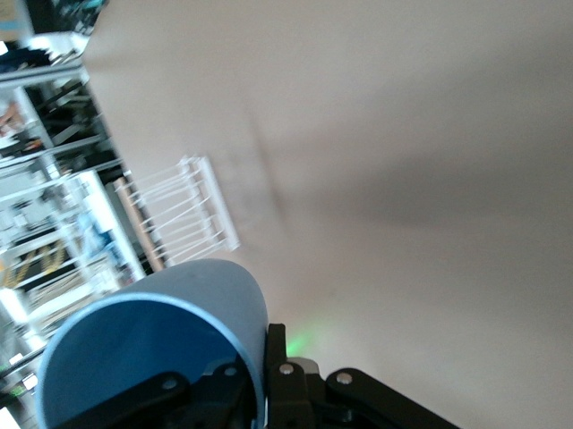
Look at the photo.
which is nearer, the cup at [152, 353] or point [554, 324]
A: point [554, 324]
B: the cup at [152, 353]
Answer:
B
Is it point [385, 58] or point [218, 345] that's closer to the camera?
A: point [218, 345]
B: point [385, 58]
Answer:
A
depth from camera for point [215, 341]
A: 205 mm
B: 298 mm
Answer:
A
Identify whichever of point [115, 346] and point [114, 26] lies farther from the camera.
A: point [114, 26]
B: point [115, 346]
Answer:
A
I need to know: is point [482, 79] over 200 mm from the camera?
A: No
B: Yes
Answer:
B
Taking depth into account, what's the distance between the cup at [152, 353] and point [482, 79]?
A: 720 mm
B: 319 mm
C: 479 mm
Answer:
B
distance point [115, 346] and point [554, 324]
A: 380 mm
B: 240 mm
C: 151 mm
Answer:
A
